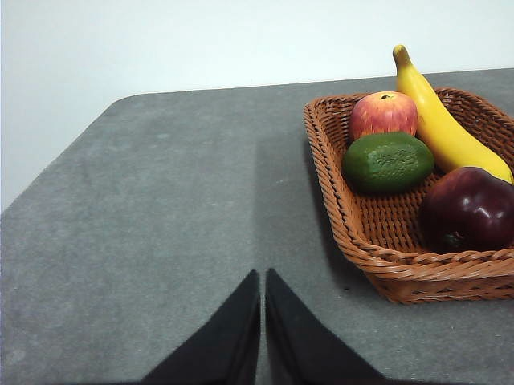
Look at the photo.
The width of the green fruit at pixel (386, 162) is 0.05 m.
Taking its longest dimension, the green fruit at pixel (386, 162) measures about 0.08 m.
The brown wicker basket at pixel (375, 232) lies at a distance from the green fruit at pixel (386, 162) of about 0.06 m.
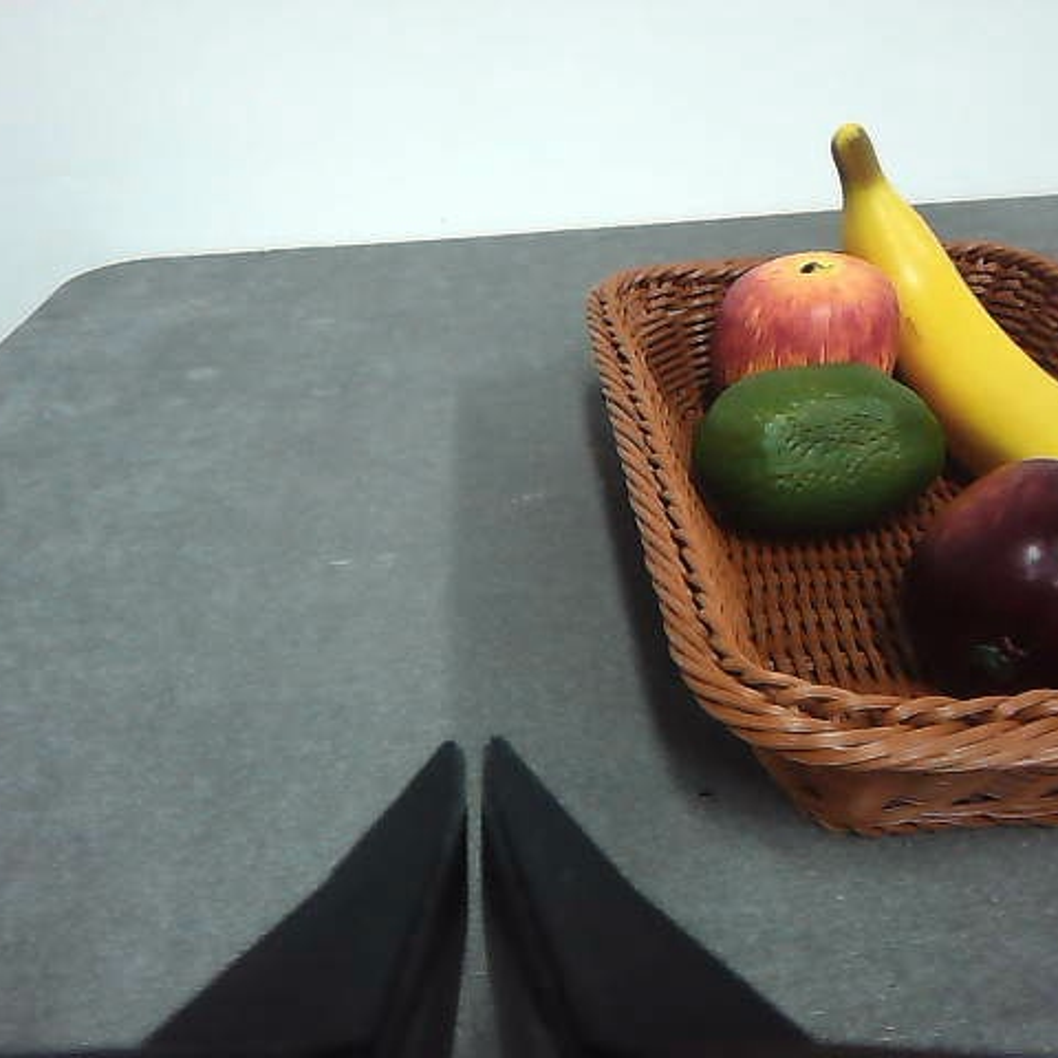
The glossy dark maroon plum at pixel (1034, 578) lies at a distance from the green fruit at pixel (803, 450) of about 0.09 m.
